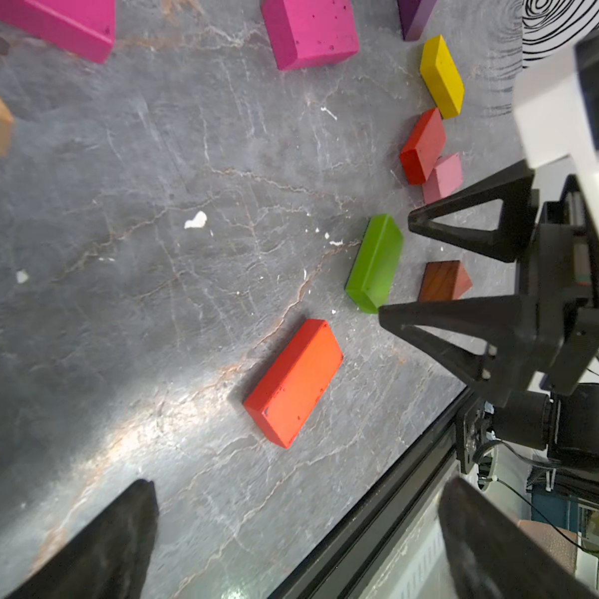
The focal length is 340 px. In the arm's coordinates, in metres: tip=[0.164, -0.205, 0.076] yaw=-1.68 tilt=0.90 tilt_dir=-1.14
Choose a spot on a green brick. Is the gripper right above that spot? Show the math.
Green brick: pixel (374, 262)
Where the gripper would land: (178, 425)
Error right in the image ≈ 0.129 m
Error up in the image ≈ 0.069 m
Image right, in the arm's axes = (cos(yaw), sin(yaw)) = (cos(-1.68), sin(-1.68)) = (-0.109, -0.994)
Image up, in the arm's axes = (-sin(yaw), cos(yaw)) = (0.994, -0.109)
Move = error right × image right + error up × image up = 0.129 × (-0.109, -0.994) + 0.069 × (0.994, -0.109) = (0.055, -0.136) m
Goal = tip + move = (0.164, -0.205) + (0.055, -0.136) = (0.219, -0.341) m
Distance to move = √(0.055² + (-0.136)²) = 0.147 m
Lined up (within 0.02 m)? 0.147 ≥ 0.02, so no
